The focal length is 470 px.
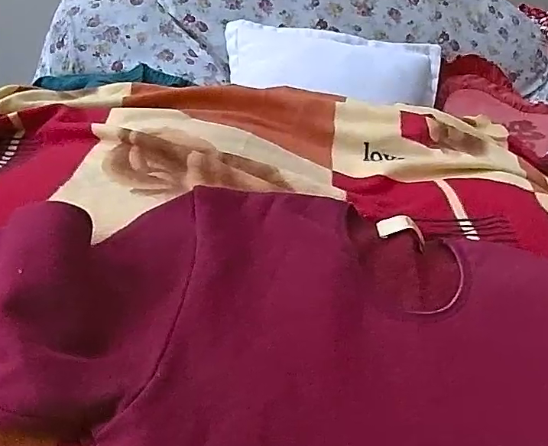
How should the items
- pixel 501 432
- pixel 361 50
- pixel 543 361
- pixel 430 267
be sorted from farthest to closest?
pixel 361 50 → pixel 430 267 → pixel 543 361 → pixel 501 432

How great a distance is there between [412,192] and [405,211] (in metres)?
0.040

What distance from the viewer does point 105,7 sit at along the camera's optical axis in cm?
86.0

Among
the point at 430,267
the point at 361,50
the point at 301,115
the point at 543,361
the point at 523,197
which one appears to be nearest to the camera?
the point at 543,361

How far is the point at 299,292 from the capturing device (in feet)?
0.934

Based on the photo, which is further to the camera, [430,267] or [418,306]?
[430,267]

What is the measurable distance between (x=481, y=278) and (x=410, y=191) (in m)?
0.189

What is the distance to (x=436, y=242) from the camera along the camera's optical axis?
14.38 inches

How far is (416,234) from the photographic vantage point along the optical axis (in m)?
0.344

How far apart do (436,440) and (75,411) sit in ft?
0.617

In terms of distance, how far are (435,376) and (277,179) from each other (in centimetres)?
23.5

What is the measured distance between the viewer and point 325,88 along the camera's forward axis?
799 millimetres

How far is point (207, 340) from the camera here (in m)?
0.253

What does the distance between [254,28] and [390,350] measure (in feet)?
2.476

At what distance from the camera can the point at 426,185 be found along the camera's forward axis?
0.502 metres

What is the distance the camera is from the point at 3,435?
7.75 inches

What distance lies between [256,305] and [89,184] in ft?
0.609

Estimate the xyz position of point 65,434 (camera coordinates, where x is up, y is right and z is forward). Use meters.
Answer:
(-0.104, -0.106, 0.203)

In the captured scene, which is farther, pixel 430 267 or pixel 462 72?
pixel 462 72

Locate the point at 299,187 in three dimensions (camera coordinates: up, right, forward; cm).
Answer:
(3.3, 2.4, 43.0)

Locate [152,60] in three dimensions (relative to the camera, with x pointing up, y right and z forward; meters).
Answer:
(0.329, -0.226, 0.866)

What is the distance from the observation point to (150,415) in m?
0.210

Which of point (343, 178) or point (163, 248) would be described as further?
point (343, 178)
